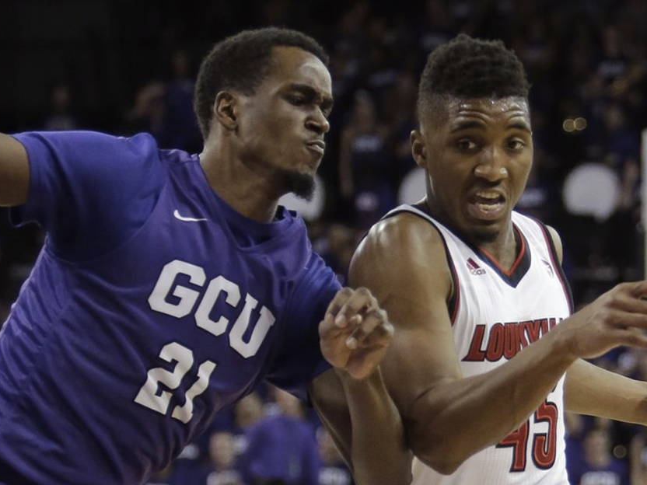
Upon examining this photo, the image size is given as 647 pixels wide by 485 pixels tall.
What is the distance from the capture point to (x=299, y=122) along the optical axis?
11.2 feet

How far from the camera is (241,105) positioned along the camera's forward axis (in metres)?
3.50

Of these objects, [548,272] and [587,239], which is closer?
[548,272]

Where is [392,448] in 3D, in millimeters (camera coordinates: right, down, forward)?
(196, 588, 3260)

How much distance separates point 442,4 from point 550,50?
1.92 m

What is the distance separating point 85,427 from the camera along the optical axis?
318 cm

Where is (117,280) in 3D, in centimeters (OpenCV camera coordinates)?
(-57, 11, 321)

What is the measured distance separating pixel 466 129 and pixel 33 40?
50.3ft

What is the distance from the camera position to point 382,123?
14114 mm

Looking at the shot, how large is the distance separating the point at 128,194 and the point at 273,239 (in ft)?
1.67

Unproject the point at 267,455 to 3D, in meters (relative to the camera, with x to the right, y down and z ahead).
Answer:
(-0.55, 2.10, 11.38)

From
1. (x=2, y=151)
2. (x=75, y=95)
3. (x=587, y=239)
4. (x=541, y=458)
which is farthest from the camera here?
(x=75, y=95)

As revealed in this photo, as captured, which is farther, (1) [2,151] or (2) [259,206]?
(2) [259,206]

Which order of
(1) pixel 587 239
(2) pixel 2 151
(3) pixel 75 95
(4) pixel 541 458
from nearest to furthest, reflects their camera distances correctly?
(2) pixel 2 151 < (4) pixel 541 458 < (1) pixel 587 239 < (3) pixel 75 95

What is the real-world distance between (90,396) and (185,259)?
18.1 inches

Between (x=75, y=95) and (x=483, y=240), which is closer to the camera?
(x=483, y=240)

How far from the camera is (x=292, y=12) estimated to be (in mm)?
16574

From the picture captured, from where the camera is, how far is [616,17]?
15.0 m

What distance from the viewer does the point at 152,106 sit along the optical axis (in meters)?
14.8

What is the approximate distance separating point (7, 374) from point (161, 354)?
43cm

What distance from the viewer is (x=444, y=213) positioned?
3.61 metres

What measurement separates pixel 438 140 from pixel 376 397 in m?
0.85

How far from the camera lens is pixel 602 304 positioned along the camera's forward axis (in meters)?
2.73
